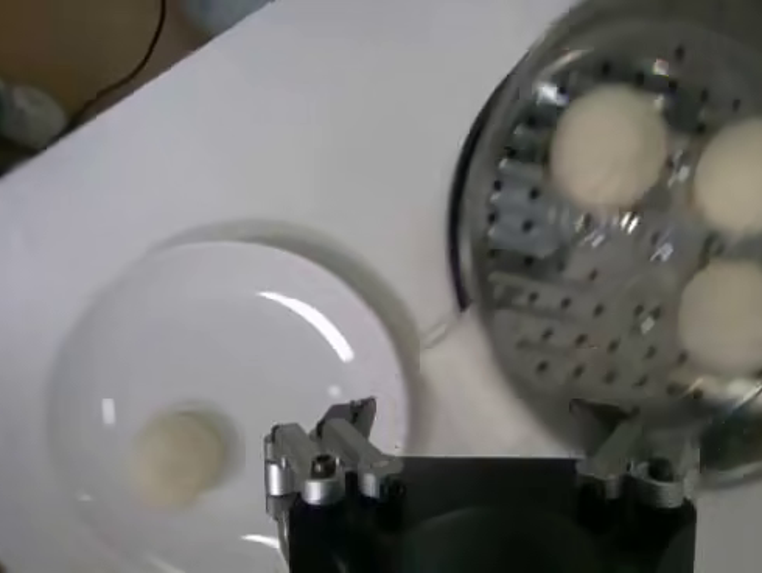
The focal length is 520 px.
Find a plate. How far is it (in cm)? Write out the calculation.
Position in the image: (229, 333)
Opposite edges: (91, 528), (342, 282)
Size in the image = sqrt((342 - 91)**2 + (528 - 282)**2) = 351 px
Actual size ~ 32.4 cm
Distance from the camera = focal length * actual size / size in the image = 520 * 32.4 / 351 = 48.0 cm
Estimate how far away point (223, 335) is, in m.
0.469
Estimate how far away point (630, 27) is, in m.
0.332
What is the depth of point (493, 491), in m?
0.151
